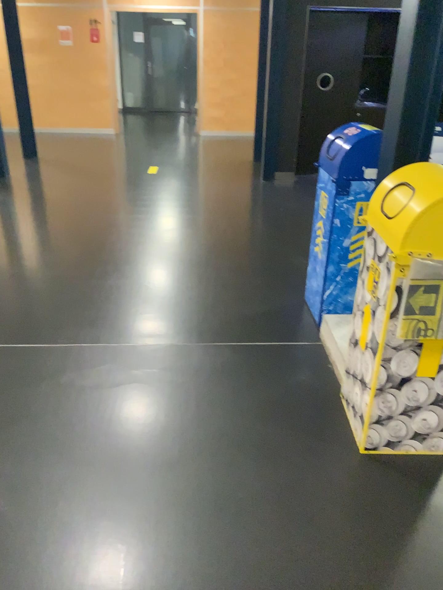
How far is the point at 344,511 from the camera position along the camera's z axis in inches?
66.9

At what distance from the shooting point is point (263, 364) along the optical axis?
2498mm

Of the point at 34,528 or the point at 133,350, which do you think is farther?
the point at 133,350

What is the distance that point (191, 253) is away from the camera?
3824 mm

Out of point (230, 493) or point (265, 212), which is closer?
point (230, 493)

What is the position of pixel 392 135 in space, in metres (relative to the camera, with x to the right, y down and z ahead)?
(0.72, -0.64, 2.07)

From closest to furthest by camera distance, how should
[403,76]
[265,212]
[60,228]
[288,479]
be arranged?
[288,479], [403,76], [60,228], [265,212]

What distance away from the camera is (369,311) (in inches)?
73.5

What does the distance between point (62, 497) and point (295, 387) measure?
1125 mm

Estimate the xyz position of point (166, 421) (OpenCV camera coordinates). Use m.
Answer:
(-0.23, 0.57, 2.09)

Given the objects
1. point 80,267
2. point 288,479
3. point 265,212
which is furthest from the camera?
point 265,212

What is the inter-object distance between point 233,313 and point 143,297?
23.7 inches

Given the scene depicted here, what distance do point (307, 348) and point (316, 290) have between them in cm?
34

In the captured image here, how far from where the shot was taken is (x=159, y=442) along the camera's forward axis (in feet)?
6.49

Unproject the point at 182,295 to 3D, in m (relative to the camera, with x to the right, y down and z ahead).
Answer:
(-0.25, 0.04, 3.17)

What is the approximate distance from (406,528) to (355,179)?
1.59 meters

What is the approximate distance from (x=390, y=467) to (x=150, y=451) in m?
0.93

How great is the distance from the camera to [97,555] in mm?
1517

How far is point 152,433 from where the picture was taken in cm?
202

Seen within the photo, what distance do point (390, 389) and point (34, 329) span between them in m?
1.91

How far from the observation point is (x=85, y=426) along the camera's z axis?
2.05 m

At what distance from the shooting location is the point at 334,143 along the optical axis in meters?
2.50

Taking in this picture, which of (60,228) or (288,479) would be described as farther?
(60,228)
